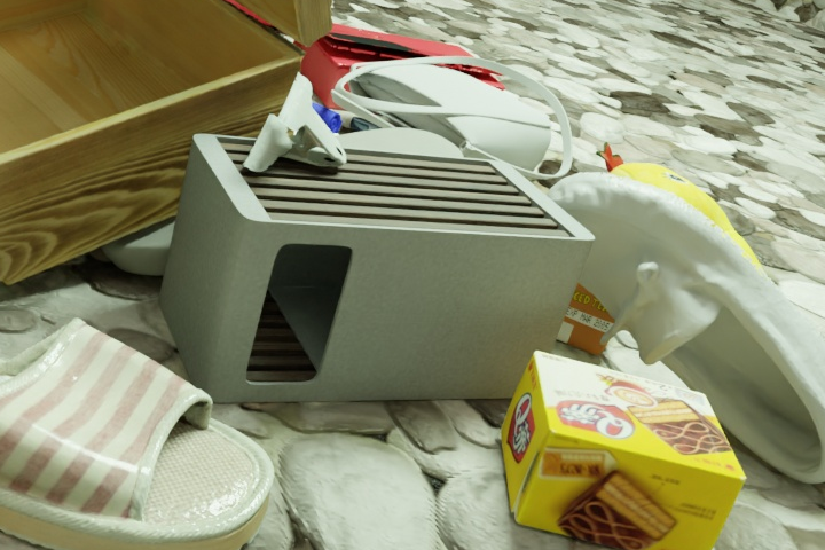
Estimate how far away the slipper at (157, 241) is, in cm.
74.9
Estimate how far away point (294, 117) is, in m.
0.612
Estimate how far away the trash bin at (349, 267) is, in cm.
65.3
